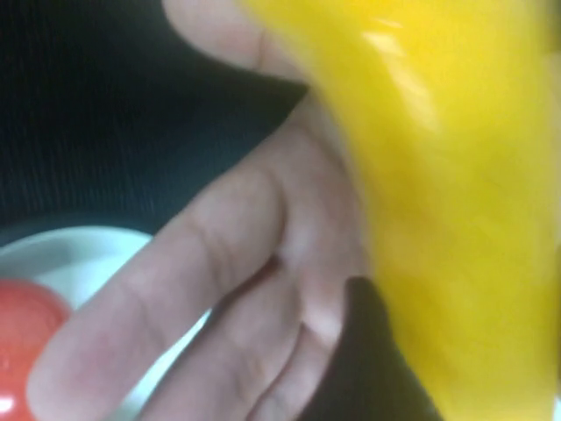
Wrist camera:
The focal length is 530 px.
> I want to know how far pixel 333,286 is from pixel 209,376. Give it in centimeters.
roughly 3.7 centimeters
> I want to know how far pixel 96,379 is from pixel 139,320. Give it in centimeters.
roughly 1.3 centimeters
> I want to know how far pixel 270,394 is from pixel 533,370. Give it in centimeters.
roughly 6.3 centimeters
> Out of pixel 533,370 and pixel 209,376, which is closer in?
Should be pixel 533,370.
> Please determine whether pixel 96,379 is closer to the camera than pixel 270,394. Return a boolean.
True
